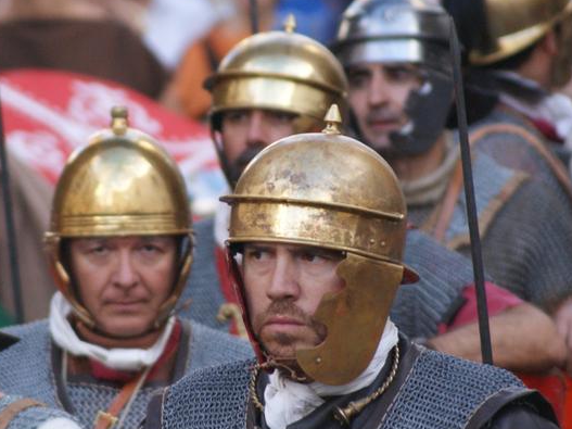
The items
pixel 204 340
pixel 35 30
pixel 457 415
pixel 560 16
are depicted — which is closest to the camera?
pixel 457 415

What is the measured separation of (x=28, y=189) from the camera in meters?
16.2

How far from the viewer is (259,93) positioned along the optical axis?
42.8 feet

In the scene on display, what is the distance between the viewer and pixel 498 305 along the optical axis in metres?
12.3

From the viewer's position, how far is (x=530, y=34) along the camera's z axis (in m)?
14.5

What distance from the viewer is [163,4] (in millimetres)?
22800

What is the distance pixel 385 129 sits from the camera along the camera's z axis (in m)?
13.5

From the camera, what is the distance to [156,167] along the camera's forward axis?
490 inches

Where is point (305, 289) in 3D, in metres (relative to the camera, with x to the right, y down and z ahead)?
(0.04, 0.15, 9.38)

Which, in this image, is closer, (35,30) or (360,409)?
(360,409)

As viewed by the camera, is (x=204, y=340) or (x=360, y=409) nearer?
(x=360, y=409)

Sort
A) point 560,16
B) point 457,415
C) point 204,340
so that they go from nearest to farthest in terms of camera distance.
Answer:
point 457,415 → point 204,340 → point 560,16

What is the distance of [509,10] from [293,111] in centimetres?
170

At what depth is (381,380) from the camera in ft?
30.7

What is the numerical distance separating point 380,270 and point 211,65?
36.5 ft

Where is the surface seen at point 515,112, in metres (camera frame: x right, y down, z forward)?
(0.70, -0.31, 14.31)

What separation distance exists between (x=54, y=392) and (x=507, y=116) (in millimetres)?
2520

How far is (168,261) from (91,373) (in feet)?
1.18

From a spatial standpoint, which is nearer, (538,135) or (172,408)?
(172,408)

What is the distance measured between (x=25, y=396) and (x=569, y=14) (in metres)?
3.54

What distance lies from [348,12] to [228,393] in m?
4.56

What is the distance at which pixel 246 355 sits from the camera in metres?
12.1

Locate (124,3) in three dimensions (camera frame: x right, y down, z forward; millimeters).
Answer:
(-764, -995, 22189)
